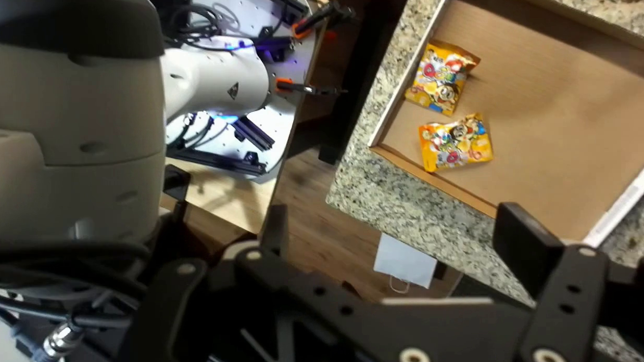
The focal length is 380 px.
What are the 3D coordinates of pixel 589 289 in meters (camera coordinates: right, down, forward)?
(0.065, 0.027, 0.093)

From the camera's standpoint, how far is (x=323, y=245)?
1.76 metres

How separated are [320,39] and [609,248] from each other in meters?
0.64

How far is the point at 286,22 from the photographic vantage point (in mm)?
763

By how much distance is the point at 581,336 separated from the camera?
7.6cm

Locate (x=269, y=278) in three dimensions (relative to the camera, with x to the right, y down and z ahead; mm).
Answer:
(-14, 26, 103)

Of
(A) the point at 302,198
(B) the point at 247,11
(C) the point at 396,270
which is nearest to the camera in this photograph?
(B) the point at 247,11

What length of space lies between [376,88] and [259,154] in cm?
30.6

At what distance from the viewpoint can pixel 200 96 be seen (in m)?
0.64

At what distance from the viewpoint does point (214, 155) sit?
2.919 feet

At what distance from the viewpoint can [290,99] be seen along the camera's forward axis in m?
0.81

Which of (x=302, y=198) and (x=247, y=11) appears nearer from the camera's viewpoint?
(x=247, y=11)

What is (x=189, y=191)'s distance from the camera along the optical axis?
3.173 feet

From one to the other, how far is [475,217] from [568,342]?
2.194 ft

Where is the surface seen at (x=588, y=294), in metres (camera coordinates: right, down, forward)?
(0.063, 0.027, 0.091)

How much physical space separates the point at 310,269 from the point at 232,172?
3.326ft

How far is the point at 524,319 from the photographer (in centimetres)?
9.1

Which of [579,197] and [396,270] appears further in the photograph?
[396,270]

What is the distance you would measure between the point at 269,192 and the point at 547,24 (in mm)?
622

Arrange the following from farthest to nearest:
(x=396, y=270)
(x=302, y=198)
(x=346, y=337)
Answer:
(x=302, y=198), (x=396, y=270), (x=346, y=337)

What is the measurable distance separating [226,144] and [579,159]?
0.69m

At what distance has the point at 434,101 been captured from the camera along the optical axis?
0.67 meters

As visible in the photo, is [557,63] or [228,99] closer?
[557,63]
